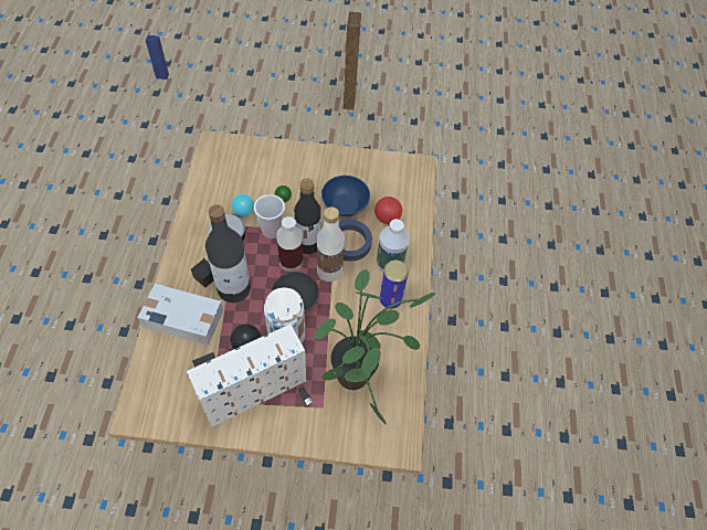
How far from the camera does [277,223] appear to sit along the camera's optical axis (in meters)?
1.495

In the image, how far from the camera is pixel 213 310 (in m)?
1.390

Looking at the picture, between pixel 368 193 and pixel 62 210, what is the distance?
1.377 meters

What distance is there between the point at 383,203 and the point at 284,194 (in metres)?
0.245

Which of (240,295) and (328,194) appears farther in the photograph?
(328,194)

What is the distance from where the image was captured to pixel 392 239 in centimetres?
140.9

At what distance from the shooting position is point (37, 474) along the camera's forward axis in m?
1.896

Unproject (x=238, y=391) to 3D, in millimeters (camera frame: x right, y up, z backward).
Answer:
(-220, -241, -1225)

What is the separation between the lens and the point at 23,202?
239.6 cm

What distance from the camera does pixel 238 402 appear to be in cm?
127.0

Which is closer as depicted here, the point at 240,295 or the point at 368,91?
the point at 240,295

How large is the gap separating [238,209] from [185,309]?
0.946 feet

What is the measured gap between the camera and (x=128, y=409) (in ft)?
4.323

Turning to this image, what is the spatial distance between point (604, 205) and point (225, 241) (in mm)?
1765

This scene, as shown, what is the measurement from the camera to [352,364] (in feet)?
4.250

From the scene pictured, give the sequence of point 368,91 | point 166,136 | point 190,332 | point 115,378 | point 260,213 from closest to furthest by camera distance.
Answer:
1. point 190,332
2. point 260,213
3. point 115,378
4. point 166,136
5. point 368,91

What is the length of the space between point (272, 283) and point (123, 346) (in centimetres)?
88.2

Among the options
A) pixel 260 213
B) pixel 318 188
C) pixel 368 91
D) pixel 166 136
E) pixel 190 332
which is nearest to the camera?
pixel 190 332

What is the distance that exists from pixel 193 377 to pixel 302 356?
206 mm

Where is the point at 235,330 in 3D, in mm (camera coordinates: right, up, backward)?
(-248, -139, -1355)

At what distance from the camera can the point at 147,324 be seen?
138.9 cm

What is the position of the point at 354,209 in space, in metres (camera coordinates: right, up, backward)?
(0.001, 0.139, -1.602)

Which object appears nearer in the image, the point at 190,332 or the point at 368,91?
the point at 190,332
